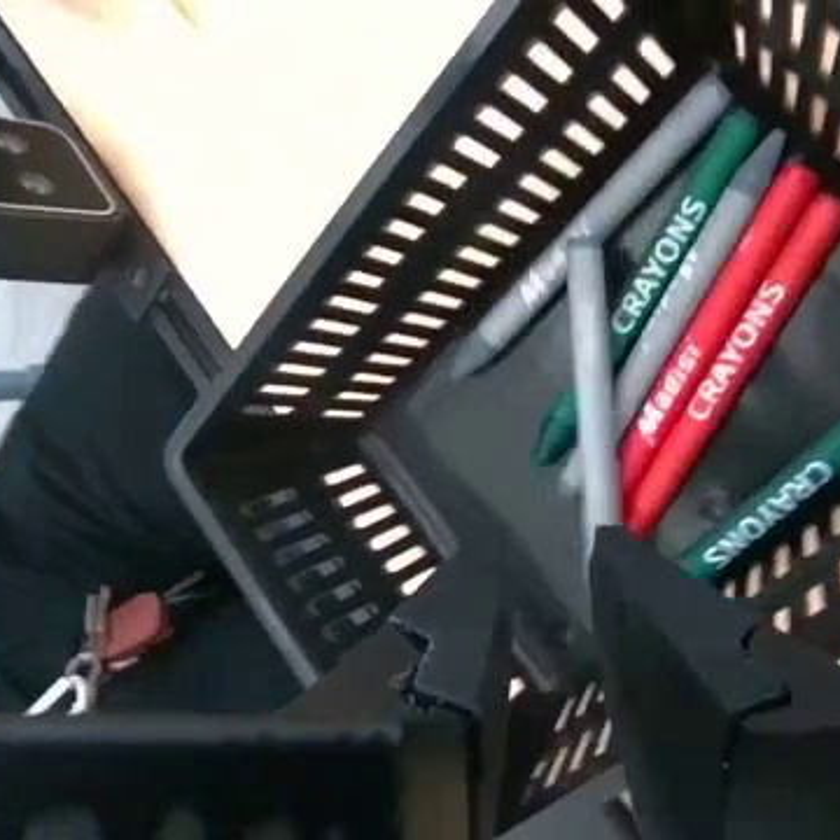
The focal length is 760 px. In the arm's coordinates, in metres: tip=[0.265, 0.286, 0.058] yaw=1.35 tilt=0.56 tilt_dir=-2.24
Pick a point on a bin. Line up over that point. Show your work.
Bin: at (355, 477)
Spot straight below the gripper: (678, 480)
Offset right in the picture ≈ -0.082 m
Offset up in the picture ≈ -0.006 m
Picture right, in the arm's axes = (cos(yaw), sin(yaw)) = (cos(1.35), sin(1.35)) = (0.219, 0.976)
Picture up, in the arm's axes = (-sin(yaw), cos(yaw)) = (-0.976, 0.219)
Move = offset right × picture right + offset up × picture up = -0.082 × (0.219, 0.976) + (-0.006) × (-0.976, 0.219) = (-0.012, -0.081) m
Goal = tip + move = (0.265, 0.286) + (-0.012, -0.081) = (0.253, 0.205) m
Distance to move = √((-0.012)² + (-0.081)²) = 0.082 m
Lined up before the move (within 0.02 m)? 0.082 ≥ 0.02, so no
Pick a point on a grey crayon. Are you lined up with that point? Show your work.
Grey crayon: at (589, 271)
Spot straight below the gripper: (678, 480)
Offset right in the picture ≈ -0.021 m
Offset up in the picture ≈ 0.044 m
Picture right, in the arm's axes = (cos(yaw), sin(yaw)) = (cos(1.35), sin(1.35)) = (0.219, 0.976)
Picture up, in the arm's axes = (-sin(yaw), cos(yaw)) = (-0.976, 0.219)
Move = offset right × picture right + offset up × picture up = -0.021 × (0.219, 0.976) + 0.044 × (-0.976, 0.219) = (-0.048, -0.011) m
Goal = tip + move = (0.265, 0.286) + (-0.048, -0.011) = (0.217, 0.275) m
Distance to move = √((-0.048)² + (-0.011)²) = 0.049 m
Lined up (within 0.02 m)? 0.049 ≥ 0.02, so no
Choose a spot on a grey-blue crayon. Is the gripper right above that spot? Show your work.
Grey-blue crayon: at (703, 106)
Spot straight below the gripper: (678, 480)
Offset right in the picture ≈ 0.001 m
Offset up in the picture ≈ 0.078 m
Picture right, in the arm's axes = (cos(yaw), sin(yaw)) = (cos(1.35), sin(1.35)) = (0.219, 0.976)
Picture up, in the arm's axes = (-sin(yaw), cos(yaw)) = (-0.976, 0.219)
Move = offset right × picture right + offset up × picture up = 0.001 × (0.219, 0.976) + 0.078 × (-0.976, 0.219) = (-0.076, 0.018) m
Goal = tip + move = (0.265, 0.286) + (-0.076, 0.018) = (0.189, 0.304) m
Distance to move = √((-0.076)² + 0.018²) = 0.078 m
Lined up (within 0.02 m)? 0.078 ≥ 0.02, so no
